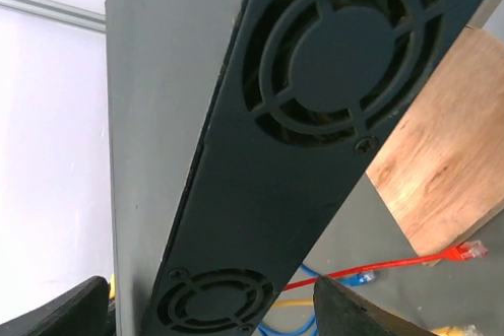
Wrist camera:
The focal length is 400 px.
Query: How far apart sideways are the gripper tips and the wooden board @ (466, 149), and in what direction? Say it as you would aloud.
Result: right by twenty-two centimetres
